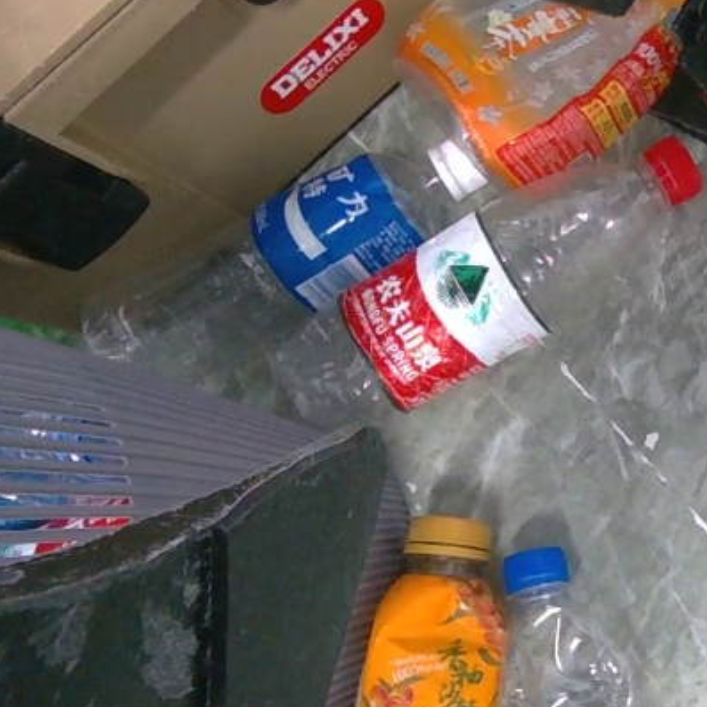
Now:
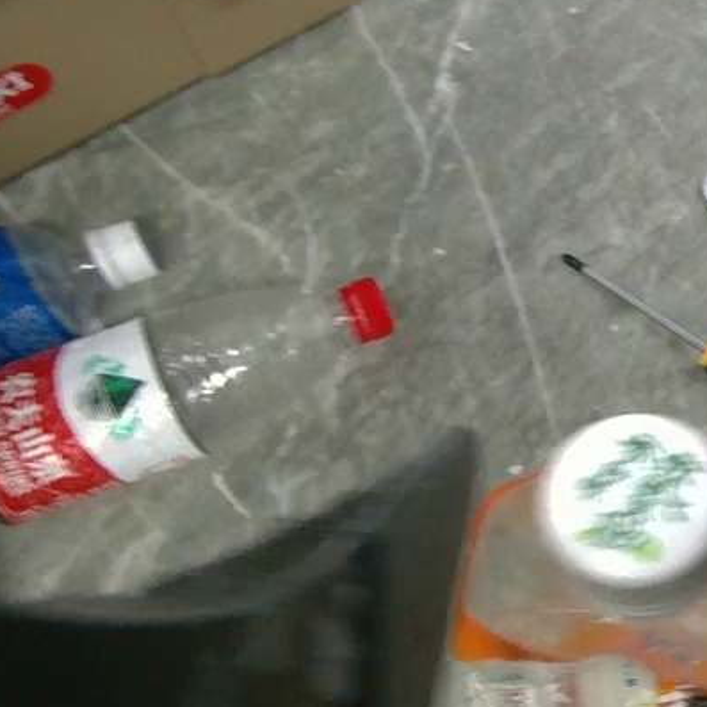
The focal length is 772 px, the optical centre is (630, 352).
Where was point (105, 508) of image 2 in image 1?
[474, 400]
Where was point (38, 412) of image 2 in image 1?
[408, 307]
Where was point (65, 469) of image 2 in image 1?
[438, 356]
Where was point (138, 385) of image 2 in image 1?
[483, 272]
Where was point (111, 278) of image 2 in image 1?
[452, 190]
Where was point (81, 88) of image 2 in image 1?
[401, 17]
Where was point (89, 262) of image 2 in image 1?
[435, 176]
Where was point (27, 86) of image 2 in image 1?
[364, 21]
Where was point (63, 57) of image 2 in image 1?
out of view
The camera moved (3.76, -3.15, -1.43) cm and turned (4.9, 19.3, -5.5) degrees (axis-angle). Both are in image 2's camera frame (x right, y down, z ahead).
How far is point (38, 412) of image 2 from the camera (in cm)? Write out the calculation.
In image 1: (408, 307)
Lens distortion: too large to triangulate
Depth ≈ 32.5 cm
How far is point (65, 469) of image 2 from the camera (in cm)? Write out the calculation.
In image 1: (438, 356)
Lens distortion: too large to triangulate
Depth ≈ 32.8 cm
